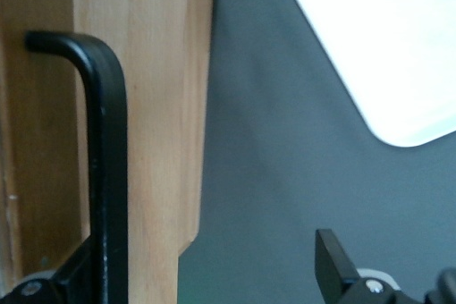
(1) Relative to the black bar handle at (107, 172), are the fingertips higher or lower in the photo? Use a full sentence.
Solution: The fingertips are lower in the photo.
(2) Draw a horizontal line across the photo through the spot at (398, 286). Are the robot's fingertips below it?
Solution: No.
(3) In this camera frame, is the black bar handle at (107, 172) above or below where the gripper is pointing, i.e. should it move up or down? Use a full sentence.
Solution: In my own camera frame, to point at the black bar handle at (107, 172) I have to go up.
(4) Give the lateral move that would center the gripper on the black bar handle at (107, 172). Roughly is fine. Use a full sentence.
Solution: The left/right gap between the gripper fingers and the black bar handle at (107, 172) measures 3 cm left.
